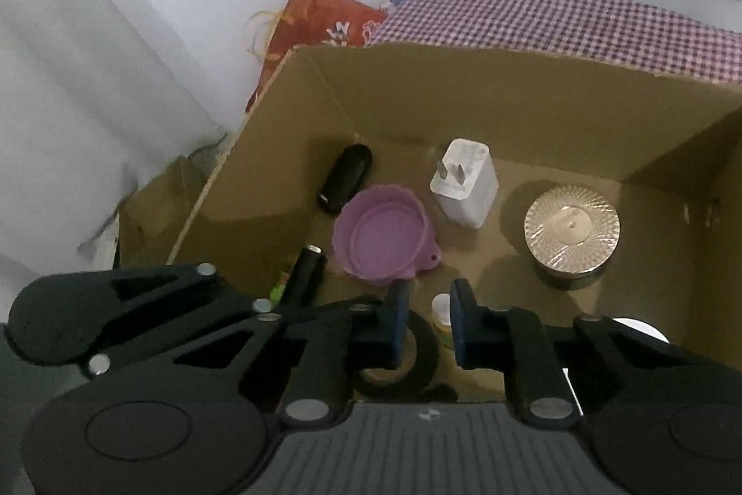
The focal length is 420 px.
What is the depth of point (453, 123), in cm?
30.0
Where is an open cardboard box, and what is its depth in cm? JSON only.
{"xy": [544, 76], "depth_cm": 22.6}
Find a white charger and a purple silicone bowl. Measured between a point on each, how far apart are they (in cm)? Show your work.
White charger: at (466, 189), depth: about 26.2 cm
Purple silicone bowl: at (381, 235), depth: about 30.3 cm
Offset across the image: about 6.7 cm
Depth offset = 30.3 - 26.2 = 4.1 cm
Straight-line distance = sqrt(offset across the image^2 + depth offset^2) = sqrt(6.7^2 + 4.1^2) = 7.9 cm
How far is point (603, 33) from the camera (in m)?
0.361
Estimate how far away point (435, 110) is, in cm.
29.3
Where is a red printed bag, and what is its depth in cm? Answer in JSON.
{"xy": [316, 25], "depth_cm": 77.1}
